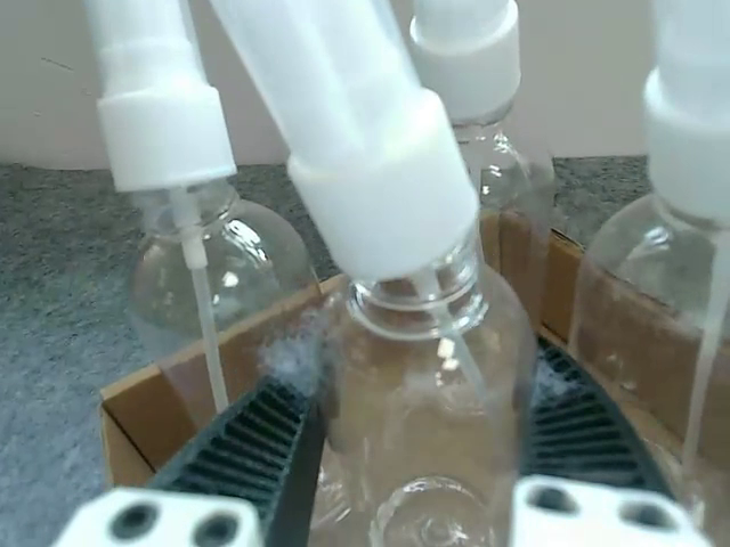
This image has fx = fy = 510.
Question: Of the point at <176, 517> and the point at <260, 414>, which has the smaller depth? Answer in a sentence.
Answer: The nearer to the camera, of the point at <176, 517> and the point at <260, 414>, is the point at <176, 517>.

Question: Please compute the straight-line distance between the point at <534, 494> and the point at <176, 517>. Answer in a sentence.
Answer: The point at <176, 517> lies at a distance from the point at <534, 494> of about 50 mm.

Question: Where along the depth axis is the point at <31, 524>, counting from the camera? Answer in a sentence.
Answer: Seen from the camera, the point at <31, 524> lies at a depth of 169 mm.

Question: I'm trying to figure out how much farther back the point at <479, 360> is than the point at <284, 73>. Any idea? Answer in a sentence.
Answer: Relative to the camera, the point at <479, 360> is deeper than the point at <284, 73> by 28 mm.

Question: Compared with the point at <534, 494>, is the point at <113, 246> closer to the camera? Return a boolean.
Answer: false

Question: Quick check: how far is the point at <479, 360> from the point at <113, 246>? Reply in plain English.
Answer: Straight-line distance, the point at <479, 360> to the point at <113, 246>: 263 mm.

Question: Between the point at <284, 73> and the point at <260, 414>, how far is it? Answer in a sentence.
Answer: The point at <260, 414> and the point at <284, 73> sit about 64 mm from each other.

